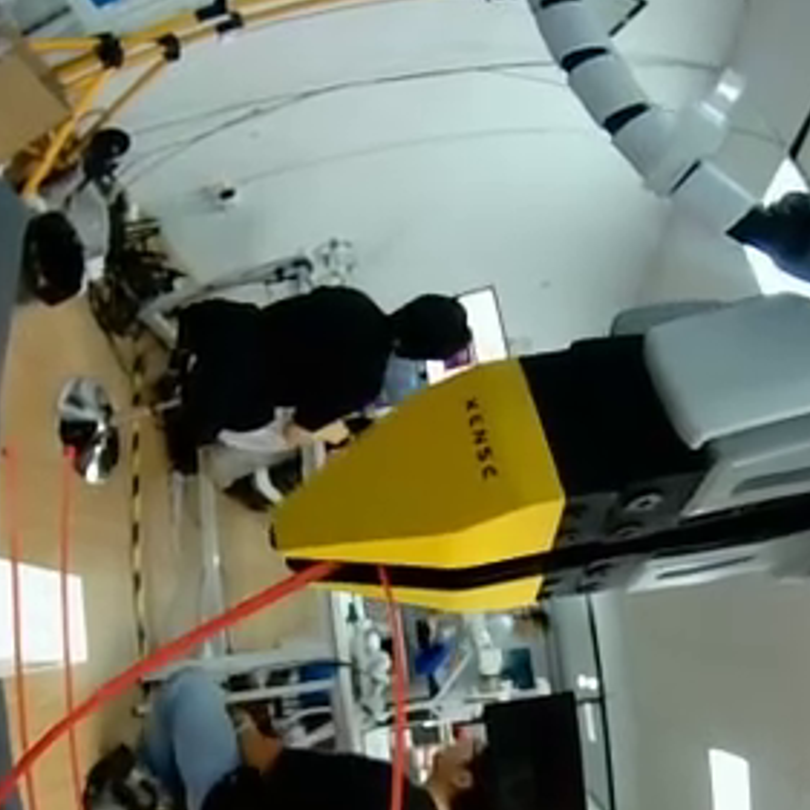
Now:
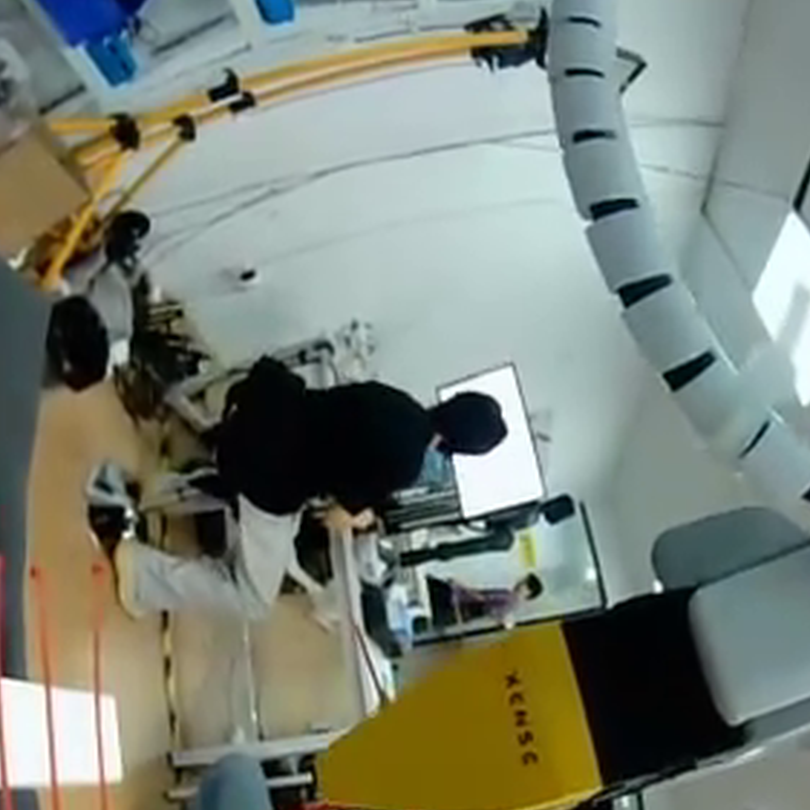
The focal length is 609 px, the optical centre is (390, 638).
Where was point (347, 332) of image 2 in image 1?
[326, 251]
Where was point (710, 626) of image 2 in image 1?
[664, 354]
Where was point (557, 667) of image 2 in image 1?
[516, 394]
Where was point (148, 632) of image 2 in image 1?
[118, 546]
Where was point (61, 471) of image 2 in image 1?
[34, 386]
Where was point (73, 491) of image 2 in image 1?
[45, 405]
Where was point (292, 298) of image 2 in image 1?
[271, 218]
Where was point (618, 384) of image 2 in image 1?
[595, 312]
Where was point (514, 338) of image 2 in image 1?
[495, 261]
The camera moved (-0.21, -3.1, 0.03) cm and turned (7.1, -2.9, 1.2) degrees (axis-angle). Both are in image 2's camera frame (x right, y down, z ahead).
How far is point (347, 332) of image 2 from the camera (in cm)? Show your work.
In image 1: (326, 251)
Lens distortion: too large to triangulate
Estimated depth ≈ 206.8 cm
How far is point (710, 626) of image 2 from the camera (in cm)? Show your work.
In image 1: (664, 354)
Lens distortion: too large to triangulate
Estimated depth ≈ 7.8 cm
